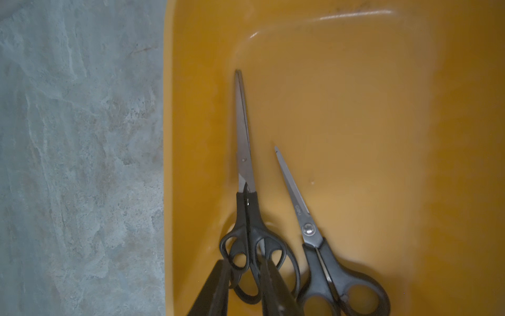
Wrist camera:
What is the storage box seen at (355, 109)'s position relative to the fingertips, in the tool frame?
(a) right 0.075 m, up 0.065 m, forward 0.062 m (b) right 0.075 m, down 0.065 m, forward 0.062 m (c) left 0.075 m, down 0.065 m, forward 0.062 m (d) left 0.075 m, up 0.065 m, forward 0.062 m
Answer: a
Give me the range from the camera to the long scissors seen at (243, 153).
(a) 0.141 m (b) 0.268 m (c) 0.039 m (d) 0.074 m
Answer: a
how much sideways and how much vertical for the gripper to target the long scissors seen at (243, 153)
(a) left 0.003 m, down 0.032 m (b) left 0.003 m, up 0.032 m
Answer: b
